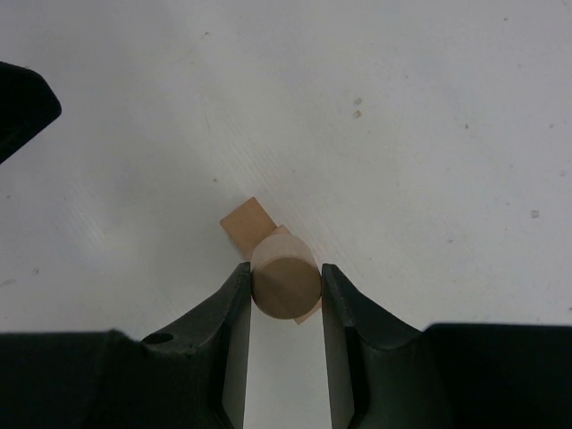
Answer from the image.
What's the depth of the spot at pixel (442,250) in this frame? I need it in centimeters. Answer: 29.0 cm
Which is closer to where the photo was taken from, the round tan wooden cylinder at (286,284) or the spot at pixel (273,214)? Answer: the round tan wooden cylinder at (286,284)
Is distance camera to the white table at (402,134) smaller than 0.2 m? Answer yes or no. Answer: no
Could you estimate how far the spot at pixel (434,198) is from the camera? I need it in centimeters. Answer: 29.3 cm
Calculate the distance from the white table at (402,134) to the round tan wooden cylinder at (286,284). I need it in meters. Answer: 0.207 m
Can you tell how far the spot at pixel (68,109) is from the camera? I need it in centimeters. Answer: 27.9 cm
